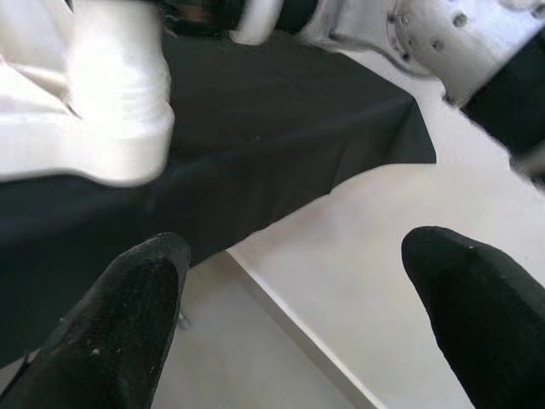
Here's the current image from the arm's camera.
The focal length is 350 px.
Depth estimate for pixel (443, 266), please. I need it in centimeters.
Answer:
8.3
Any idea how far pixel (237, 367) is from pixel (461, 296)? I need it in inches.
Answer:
33.5
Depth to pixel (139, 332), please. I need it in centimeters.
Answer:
6.7
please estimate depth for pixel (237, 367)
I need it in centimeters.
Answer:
83.0
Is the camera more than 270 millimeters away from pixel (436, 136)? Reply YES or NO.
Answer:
YES
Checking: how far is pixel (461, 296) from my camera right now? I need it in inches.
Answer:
3.0
